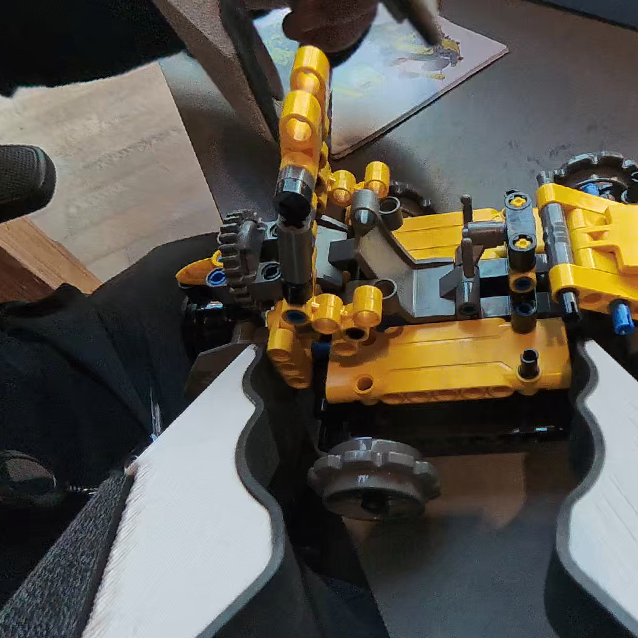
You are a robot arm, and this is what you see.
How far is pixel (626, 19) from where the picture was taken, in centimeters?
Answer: Roughly 27.5 cm.
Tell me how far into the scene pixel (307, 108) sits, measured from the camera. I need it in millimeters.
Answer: About 118 mm.
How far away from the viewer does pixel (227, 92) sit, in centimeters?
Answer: About 18.2 cm.
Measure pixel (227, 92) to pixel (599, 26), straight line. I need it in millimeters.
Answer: Approximately 240 mm.
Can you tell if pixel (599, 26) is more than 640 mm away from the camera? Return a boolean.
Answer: False
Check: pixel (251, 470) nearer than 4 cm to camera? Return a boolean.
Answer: False
